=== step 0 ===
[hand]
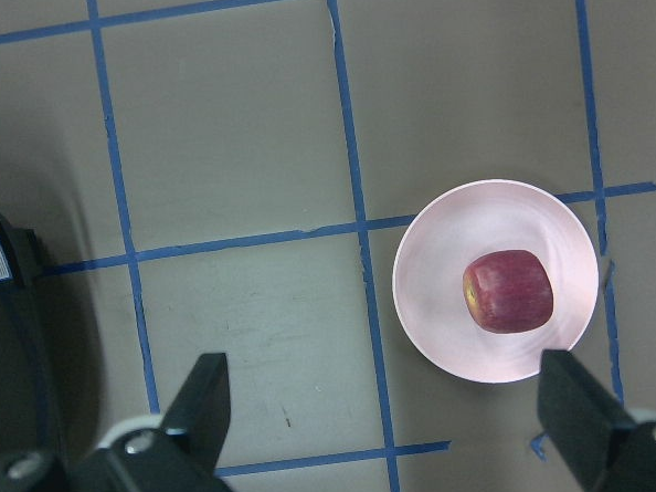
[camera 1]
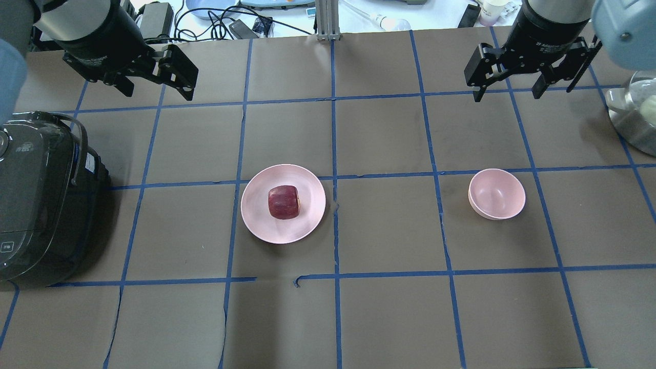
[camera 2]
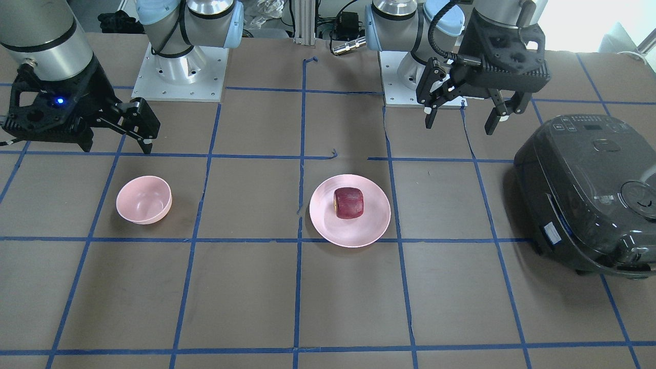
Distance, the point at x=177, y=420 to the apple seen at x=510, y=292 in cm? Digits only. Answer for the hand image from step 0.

37.9

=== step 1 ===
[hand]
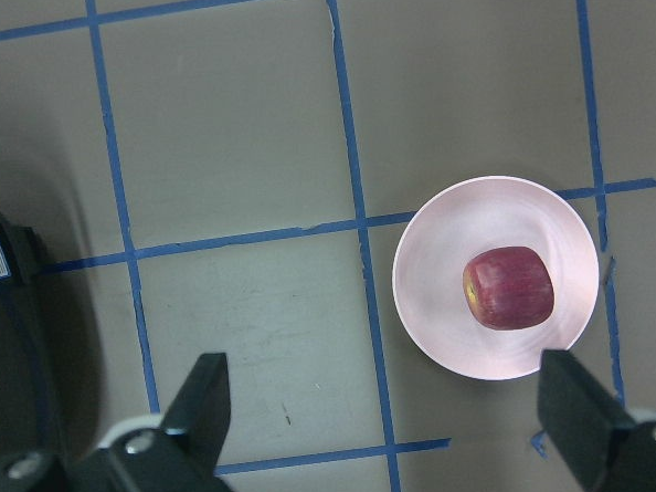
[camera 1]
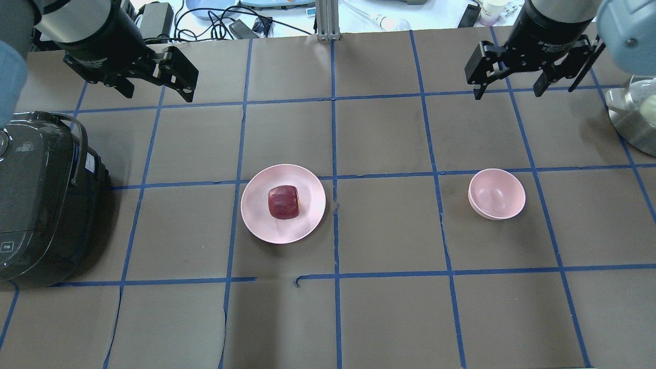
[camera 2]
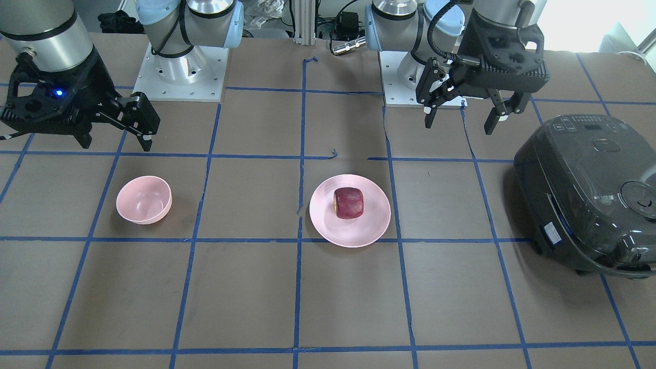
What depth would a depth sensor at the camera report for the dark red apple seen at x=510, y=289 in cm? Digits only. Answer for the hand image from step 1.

43.8

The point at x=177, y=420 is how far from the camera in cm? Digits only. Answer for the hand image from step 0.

11.1

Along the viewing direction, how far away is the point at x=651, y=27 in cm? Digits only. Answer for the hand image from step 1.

48.9

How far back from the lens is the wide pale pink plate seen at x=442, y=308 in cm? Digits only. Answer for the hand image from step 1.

51.5

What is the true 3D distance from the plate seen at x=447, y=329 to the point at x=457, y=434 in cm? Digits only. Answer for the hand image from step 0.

11.4

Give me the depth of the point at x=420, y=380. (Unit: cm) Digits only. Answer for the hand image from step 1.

53.0

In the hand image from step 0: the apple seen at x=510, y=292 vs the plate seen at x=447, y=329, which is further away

plate

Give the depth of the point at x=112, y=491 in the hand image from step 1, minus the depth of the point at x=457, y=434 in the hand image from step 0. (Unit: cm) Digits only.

-43.9

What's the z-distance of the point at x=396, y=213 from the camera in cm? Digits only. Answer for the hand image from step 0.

51.9

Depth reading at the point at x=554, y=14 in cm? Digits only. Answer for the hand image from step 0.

49.5

